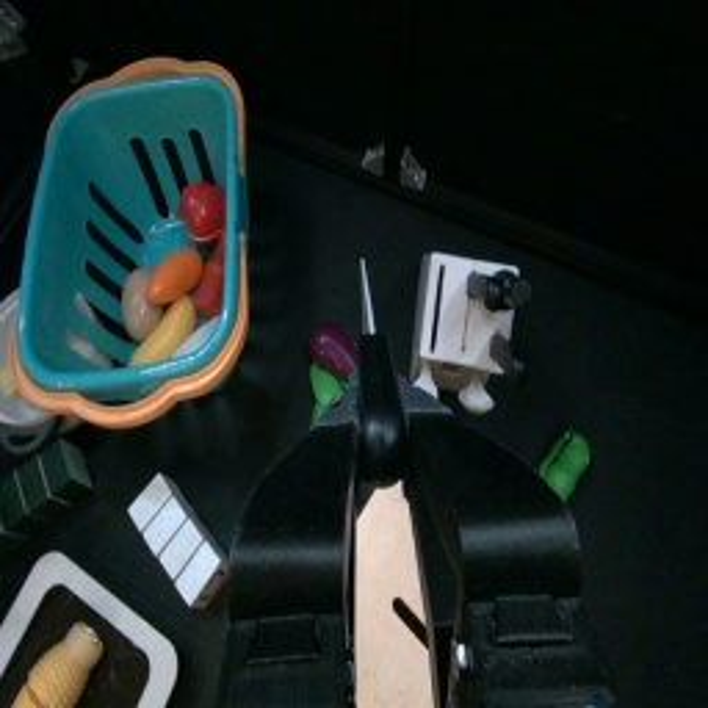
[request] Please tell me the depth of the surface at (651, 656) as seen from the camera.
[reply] 34.3 centimeters
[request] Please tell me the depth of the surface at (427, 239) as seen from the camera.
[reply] 47.8 centimeters
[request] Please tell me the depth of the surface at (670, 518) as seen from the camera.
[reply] 37.4 centimeters
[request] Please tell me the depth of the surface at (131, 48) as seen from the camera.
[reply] 54.2 centimeters
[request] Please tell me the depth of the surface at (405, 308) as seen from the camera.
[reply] 45.4 centimeters
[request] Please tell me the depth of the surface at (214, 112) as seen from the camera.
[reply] 41.5 centimeters
